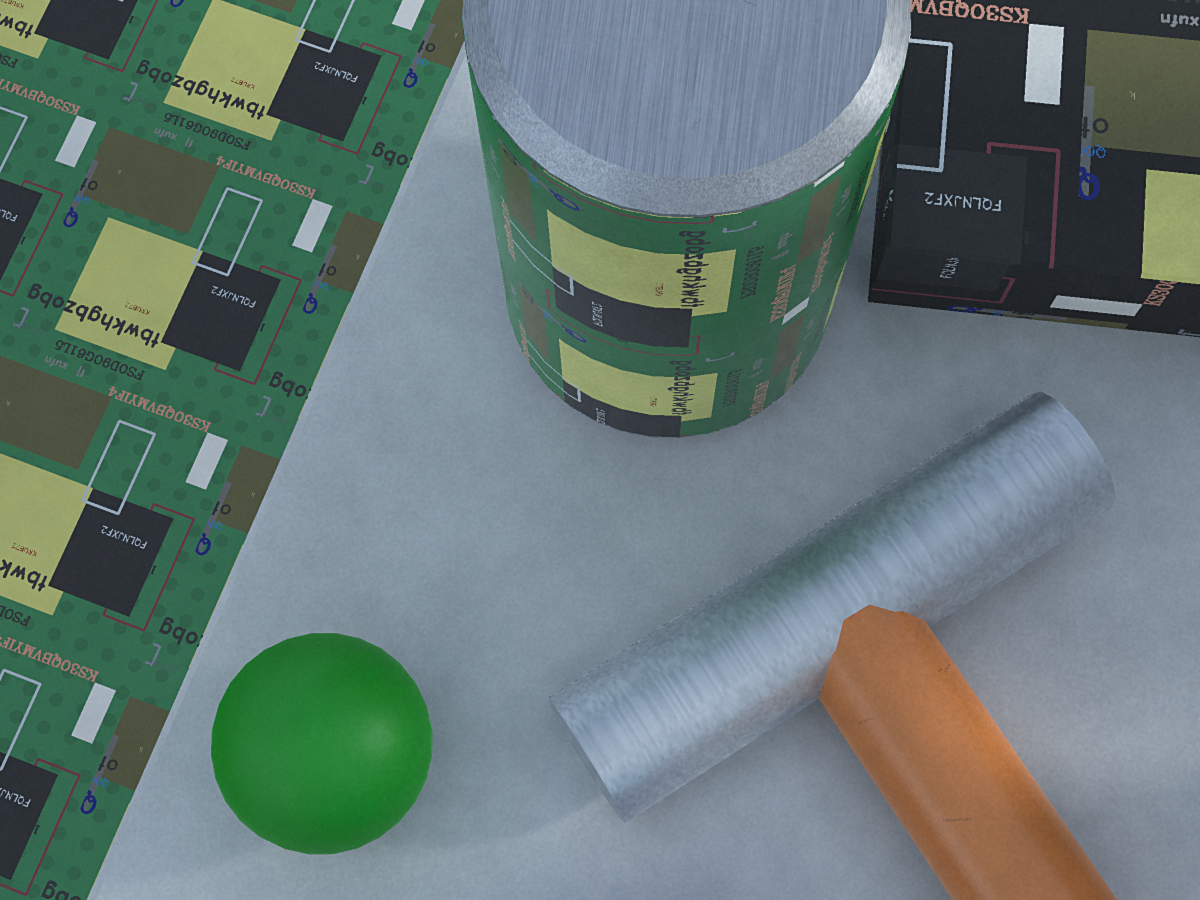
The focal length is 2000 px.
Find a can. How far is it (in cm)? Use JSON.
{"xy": [678, 190], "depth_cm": 28.3}
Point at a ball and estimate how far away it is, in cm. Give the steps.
Location: (321, 743)
Edge pixels: (272, 842), (371, 644)
Size in pixels = √((371 - 272)² + (842 - 644)²) = 221 px
Actual size ≈ 3.9 cm
Distance = focal length × actual size / size in pixels = 2000 × 3.9 / 221 = 35.3 cm
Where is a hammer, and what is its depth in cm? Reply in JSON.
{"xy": [872, 658], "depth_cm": 36.0}
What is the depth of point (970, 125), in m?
0.384
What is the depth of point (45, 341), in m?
1.360
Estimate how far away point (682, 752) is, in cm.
35.9
